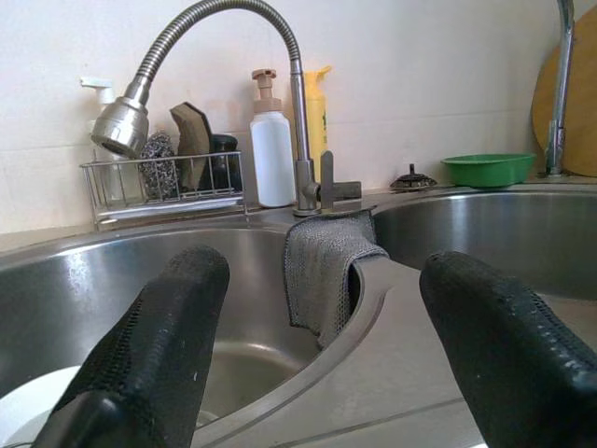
| estimated depth of the surface at [558, 332] | 2.5 in |
| point-to-point distance the surface at [134, 306]–the surface at [254, 49] | 22.4 in |
| est. distance the surface at [19, 18] to the surface at [174, 216] | 12.4 in |
| nearer to lens (the surface at [23, 21] / the surface at [381, 106]) | the surface at [23, 21] |
| viewer distance to the surface at [134, 306] | 2.7 in |
| camera-to-surface at [254, 49] distance | 22.3 in |
